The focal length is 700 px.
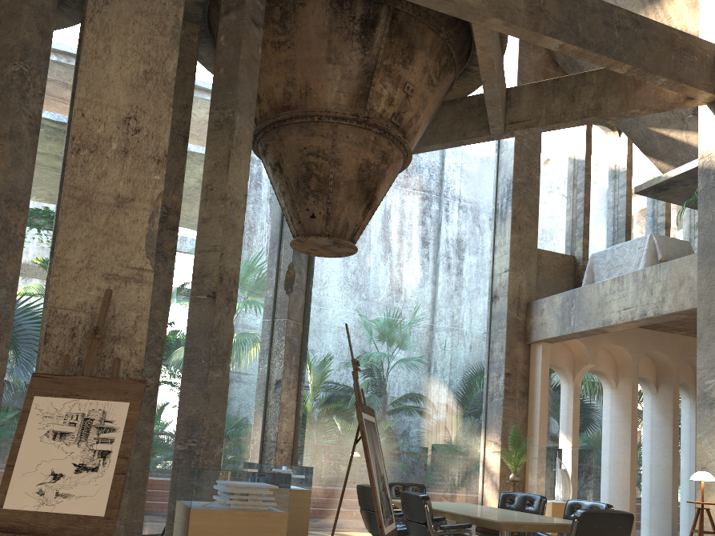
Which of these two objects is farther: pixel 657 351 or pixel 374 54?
pixel 657 351

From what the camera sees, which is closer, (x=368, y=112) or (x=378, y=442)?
(x=378, y=442)

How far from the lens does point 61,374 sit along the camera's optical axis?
4.14 meters

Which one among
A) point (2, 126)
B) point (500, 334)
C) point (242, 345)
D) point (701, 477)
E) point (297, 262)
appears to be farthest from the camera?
point (242, 345)

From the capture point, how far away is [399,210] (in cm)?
5520

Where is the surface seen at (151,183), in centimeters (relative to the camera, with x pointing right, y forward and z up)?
(-141, 495, 57)

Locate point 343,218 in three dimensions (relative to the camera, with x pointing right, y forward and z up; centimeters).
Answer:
(-17, 832, 57)

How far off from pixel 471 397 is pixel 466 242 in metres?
12.7

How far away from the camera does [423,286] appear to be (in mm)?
54839

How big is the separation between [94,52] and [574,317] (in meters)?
8.16

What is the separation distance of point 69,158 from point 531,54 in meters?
10.5

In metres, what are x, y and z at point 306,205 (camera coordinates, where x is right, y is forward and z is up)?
(-0.59, 8.30, 0.71)

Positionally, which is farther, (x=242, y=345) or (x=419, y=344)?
(x=419, y=344)

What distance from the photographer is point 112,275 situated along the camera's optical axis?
4.71 metres

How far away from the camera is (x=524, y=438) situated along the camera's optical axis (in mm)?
11602

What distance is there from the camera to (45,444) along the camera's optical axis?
392cm

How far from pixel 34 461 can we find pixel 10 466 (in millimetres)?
141

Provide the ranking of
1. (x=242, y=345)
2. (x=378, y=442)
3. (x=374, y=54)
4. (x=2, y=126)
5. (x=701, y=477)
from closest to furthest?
1. (x=378, y=442)
2. (x=2, y=126)
3. (x=701, y=477)
4. (x=374, y=54)
5. (x=242, y=345)

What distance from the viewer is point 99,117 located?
4916mm

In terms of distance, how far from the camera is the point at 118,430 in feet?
12.9

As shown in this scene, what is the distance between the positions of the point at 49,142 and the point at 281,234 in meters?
36.3

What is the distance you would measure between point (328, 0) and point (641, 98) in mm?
4076

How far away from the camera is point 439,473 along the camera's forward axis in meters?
47.2
